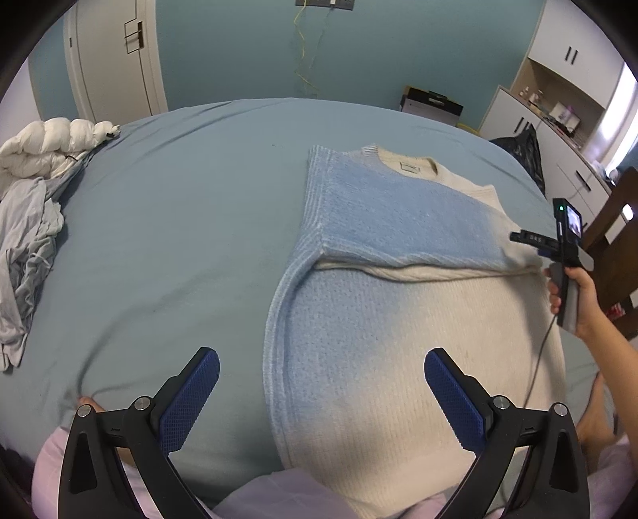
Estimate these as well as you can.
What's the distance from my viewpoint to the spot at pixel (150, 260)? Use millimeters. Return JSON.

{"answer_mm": 302}

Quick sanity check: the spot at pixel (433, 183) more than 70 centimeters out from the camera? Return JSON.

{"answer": false}

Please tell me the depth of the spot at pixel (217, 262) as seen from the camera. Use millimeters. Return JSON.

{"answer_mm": 321}

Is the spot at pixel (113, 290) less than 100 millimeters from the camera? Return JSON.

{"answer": false}

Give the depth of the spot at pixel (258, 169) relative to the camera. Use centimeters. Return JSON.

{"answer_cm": 42.0}

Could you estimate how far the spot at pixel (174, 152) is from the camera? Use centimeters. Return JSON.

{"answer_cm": 43.9}

